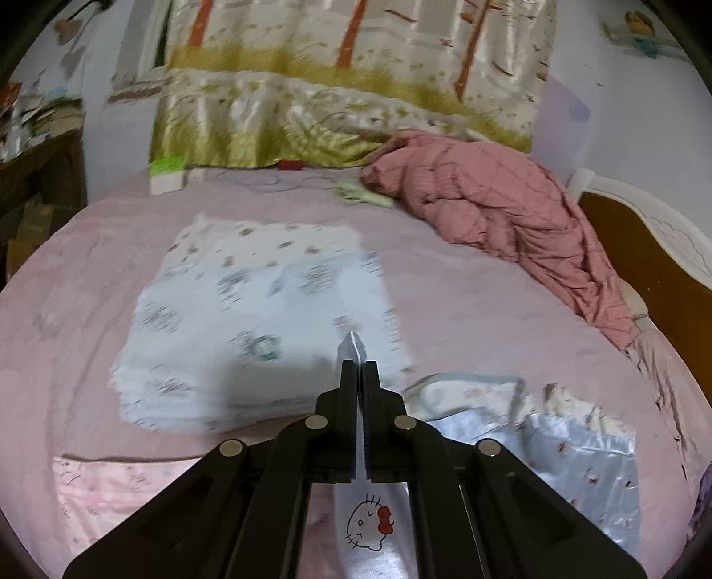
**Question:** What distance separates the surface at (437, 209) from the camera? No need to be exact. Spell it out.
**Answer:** Six hundred eighty-eight millimetres

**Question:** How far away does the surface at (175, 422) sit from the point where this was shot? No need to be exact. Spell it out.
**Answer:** One hundred seventy-six millimetres

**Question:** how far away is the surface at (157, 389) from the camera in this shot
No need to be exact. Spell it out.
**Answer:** One hundred seventy-two millimetres

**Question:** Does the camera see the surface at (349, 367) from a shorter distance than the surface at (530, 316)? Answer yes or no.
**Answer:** Yes

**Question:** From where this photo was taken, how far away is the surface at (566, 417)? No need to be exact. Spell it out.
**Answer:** Two hundred ninety-eight millimetres

